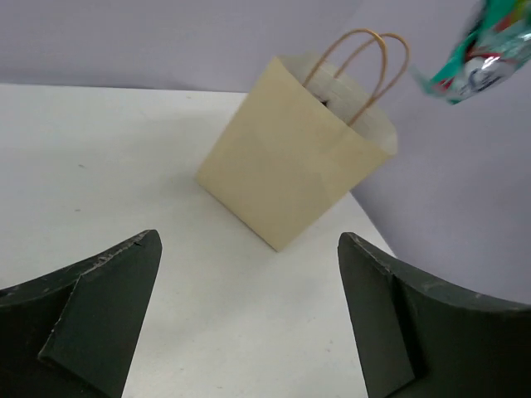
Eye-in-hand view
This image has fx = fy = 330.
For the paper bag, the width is twenty centimetres.
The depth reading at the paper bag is forty-six centimetres.
